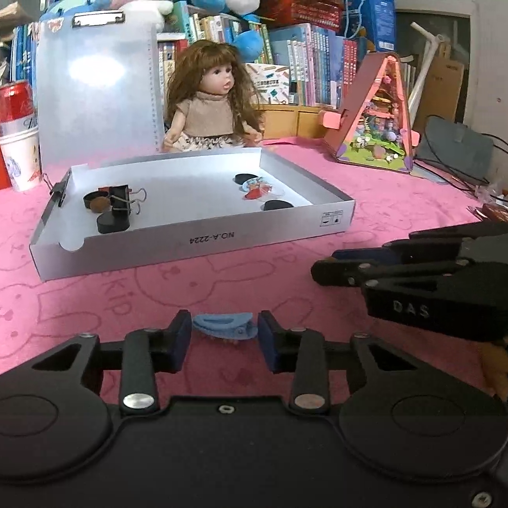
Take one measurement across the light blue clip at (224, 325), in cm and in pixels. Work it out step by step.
Real size ~ 1.4 cm
Opposite edges: (224, 314), (225, 338)
Apparent size = sqrt((225 - 224)**2 + (338 - 314)**2) = 24 px
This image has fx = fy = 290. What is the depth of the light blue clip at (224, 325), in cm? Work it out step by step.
Depth = focal length * real size / apparent size = 290 * 1.4 / 24 = 16.9 cm
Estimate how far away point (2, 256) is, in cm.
23.1
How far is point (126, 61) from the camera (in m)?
0.419
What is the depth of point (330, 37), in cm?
60.3
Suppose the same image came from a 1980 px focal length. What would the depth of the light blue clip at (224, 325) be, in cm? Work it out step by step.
Depth = focal length * real size / apparent size = 1980 * 1.4 / 24 = 115.5 cm
